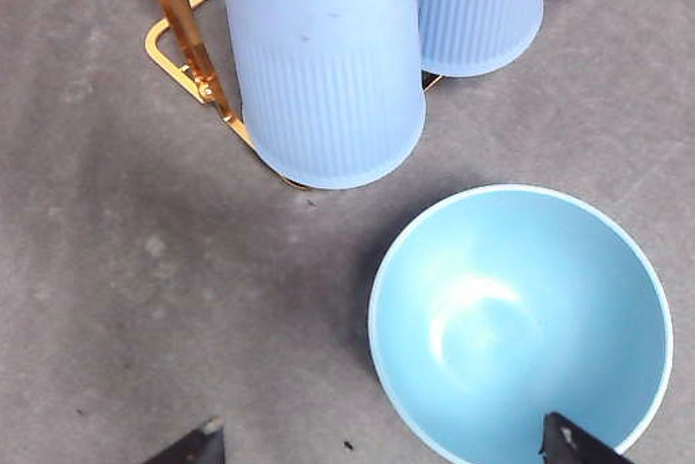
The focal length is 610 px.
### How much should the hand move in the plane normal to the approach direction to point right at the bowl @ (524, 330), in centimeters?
The sideways and vertical offset from the gripper's axis to the bowl @ (524, 330) is 6.8 cm to the right and 5.3 cm down.

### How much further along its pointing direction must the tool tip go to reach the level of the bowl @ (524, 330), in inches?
Along where the gripper points, the separation between its tips and the bowl @ (524, 330) is 6.7 in.

